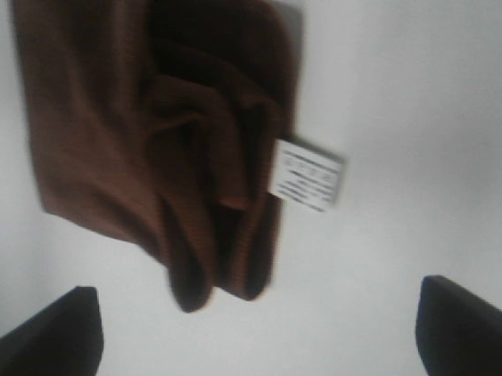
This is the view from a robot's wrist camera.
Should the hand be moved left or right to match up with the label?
right
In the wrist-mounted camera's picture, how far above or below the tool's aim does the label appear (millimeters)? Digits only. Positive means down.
-18
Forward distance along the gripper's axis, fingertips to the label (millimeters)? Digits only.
65
